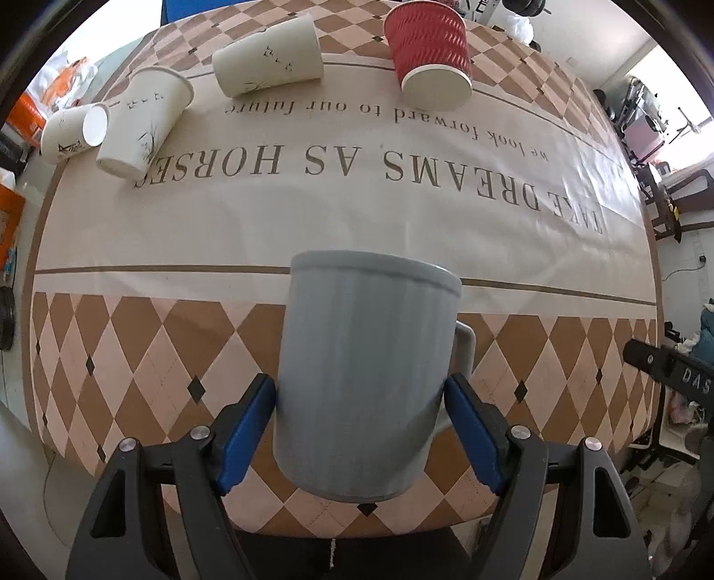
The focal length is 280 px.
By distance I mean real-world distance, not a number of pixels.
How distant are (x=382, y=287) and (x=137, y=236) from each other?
209mm

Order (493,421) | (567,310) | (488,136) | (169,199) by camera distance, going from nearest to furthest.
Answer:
(493,421), (169,199), (567,310), (488,136)

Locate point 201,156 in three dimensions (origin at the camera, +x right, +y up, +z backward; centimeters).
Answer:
(-13.1, 11.5, -18.7)

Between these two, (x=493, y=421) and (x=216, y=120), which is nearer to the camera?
(x=493, y=421)

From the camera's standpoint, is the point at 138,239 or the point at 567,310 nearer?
the point at 138,239

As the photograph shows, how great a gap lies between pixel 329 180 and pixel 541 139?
25.8 centimetres

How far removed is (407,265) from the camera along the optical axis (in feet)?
0.315

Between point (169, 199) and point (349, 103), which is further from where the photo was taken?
point (349, 103)

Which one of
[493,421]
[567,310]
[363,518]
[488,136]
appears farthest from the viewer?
[488,136]

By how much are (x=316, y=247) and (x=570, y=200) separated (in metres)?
0.273

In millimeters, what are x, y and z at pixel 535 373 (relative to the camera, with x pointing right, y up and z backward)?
(149, -68, -186)

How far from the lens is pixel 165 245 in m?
0.172

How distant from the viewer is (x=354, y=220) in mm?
189

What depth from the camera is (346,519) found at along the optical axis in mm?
152

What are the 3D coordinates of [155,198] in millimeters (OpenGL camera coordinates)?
(-169, 79, -177)

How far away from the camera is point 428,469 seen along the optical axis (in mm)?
166

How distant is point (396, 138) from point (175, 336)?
231 millimetres

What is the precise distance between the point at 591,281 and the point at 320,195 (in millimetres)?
276

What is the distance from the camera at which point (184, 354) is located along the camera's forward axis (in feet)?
0.531

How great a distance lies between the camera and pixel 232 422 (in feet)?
0.252

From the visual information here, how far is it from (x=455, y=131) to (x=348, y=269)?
20.8 centimetres

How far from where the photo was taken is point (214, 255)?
175 mm

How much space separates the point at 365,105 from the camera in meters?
0.210
